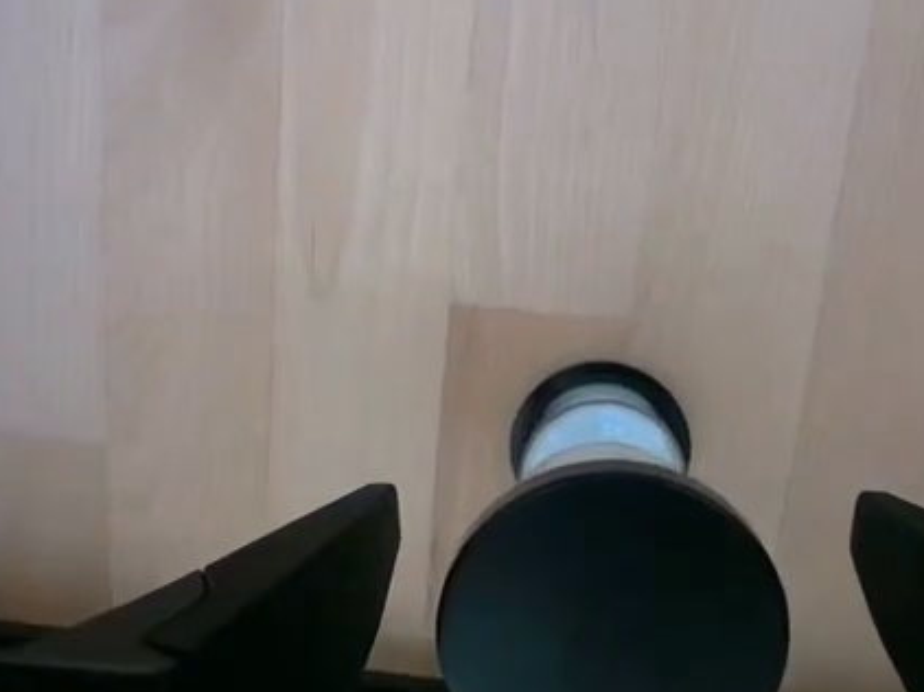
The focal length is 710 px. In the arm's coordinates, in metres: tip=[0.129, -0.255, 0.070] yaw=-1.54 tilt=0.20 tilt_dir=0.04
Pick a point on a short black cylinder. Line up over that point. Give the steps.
Short black cylinder: at (611, 618)
Going straight down, the gripper lands at: (621, 518)
Error right in the picture ≈ -0.003 m
Error up in the picture ≈ -0.005 m
Picture right, in the arm's axes = (cos(yaw), sin(yaw)) = (cos(-1.54), sin(-1.54)) = (0.031, -1.000)
Picture up, in the arm's axes = (-sin(yaw), cos(yaw)) = (1.000, 0.031)
Move = error right × picture right + error up × picture up = -0.003 × (0.031, -1.000) + (-0.005) × (1.000, 0.031) = (-0.005, 0.003) m
New position = tip + move = (0.129, -0.255) + (-0.005, 0.003) = (0.124, -0.252) m
Distance to move = √((-0.005)² + 0.003²) = 0.006 m
Already lined up (within 0.02 m)? 0.006 < 0.02, so yes
